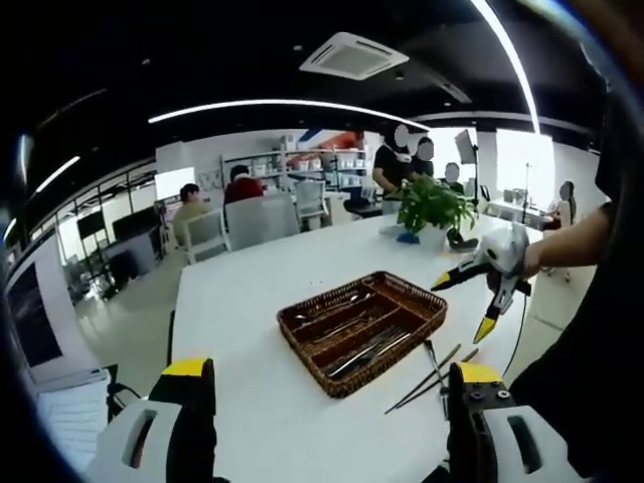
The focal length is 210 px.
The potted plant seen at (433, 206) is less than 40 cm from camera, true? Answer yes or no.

no

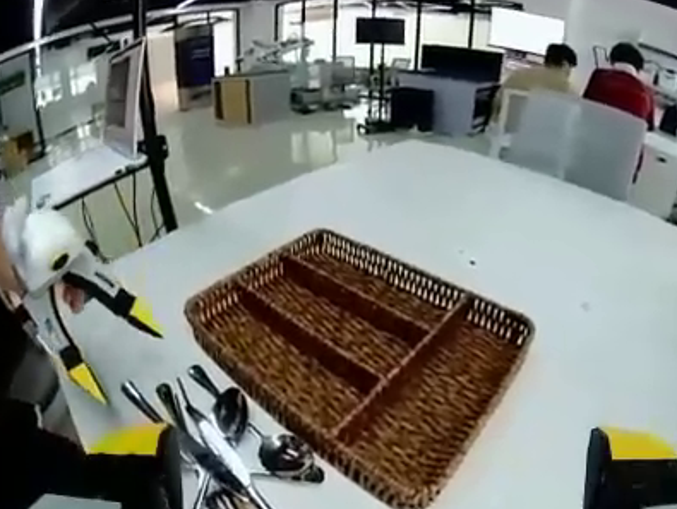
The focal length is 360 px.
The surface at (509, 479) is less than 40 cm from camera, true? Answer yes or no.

yes

